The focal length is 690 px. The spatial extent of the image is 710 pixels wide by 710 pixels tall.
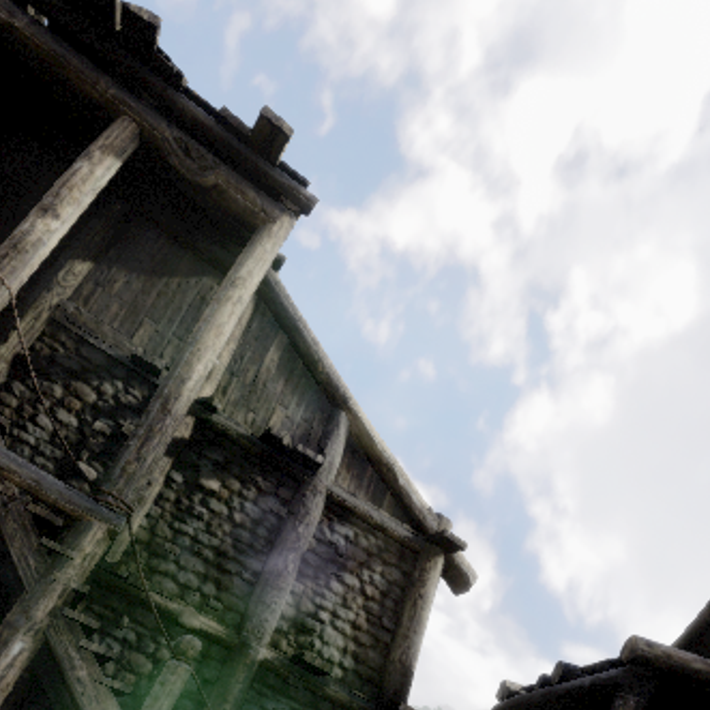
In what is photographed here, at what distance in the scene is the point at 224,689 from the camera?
865cm

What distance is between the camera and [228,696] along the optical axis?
28.2 ft

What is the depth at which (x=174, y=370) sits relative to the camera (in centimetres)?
837

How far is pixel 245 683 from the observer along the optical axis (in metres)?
8.80

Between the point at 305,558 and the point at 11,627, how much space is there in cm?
484

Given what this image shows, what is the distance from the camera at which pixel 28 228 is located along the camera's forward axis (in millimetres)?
8271

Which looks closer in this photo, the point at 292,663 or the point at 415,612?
the point at 292,663

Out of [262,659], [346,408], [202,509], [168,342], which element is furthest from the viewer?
[346,408]

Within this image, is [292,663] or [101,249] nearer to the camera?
[292,663]

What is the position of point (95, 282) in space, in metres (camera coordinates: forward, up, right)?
(10.85, 1.03, -3.98)

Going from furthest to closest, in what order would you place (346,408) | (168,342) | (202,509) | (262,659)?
1. (346,408)
2. (168,342)
3. (202,509)
4. (262,659)

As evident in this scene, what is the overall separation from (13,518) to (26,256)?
307 centimetres

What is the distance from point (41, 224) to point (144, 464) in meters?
3.10

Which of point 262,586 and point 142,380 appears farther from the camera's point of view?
point 142,380

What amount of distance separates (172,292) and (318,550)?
4754mm

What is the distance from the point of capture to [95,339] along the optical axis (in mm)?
10361

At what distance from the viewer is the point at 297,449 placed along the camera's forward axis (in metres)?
10.6

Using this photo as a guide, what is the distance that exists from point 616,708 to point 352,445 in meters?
5.75

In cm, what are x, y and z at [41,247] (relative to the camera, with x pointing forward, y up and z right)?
(831, 117, -365)

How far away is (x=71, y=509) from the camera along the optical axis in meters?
6.97

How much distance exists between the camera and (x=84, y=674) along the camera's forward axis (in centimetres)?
630

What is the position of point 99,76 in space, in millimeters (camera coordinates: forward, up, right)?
(9713, 3498, -3329)

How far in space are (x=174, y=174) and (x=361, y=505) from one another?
563cm
